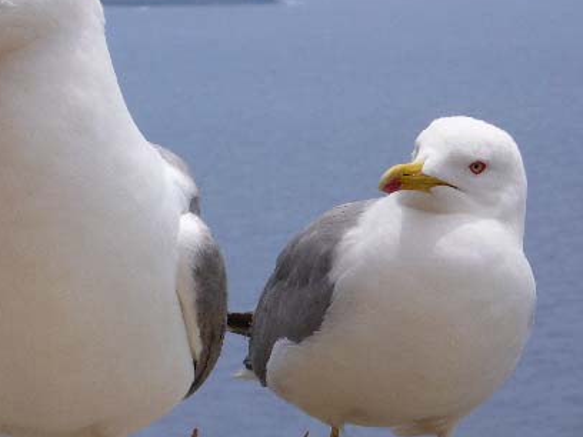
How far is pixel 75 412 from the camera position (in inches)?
120

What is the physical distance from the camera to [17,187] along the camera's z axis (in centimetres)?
283

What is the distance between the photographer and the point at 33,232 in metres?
2.84

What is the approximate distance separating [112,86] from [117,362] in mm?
490

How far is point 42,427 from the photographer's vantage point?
10.2ft

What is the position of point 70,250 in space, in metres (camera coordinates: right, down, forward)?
(-0.38, 0.05, 2.86)

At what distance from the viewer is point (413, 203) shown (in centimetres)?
422

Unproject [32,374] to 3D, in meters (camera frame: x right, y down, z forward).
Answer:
(-0.46, 0.28, 2.96)

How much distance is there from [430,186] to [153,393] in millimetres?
1289

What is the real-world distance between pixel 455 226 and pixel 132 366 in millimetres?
1337

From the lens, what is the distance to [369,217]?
4.32m

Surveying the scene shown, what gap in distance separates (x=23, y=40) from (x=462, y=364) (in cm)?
171

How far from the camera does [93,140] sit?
113 inches

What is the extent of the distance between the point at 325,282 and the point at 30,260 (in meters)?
1.54

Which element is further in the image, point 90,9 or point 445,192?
point 445,192

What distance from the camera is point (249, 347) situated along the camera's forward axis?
16.1 ft

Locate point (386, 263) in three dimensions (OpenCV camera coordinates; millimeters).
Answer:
(232, 110, 4142)

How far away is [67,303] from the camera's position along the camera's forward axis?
2.89 metres

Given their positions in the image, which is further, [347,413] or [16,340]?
[347,413]

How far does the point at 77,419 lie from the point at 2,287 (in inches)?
13.0
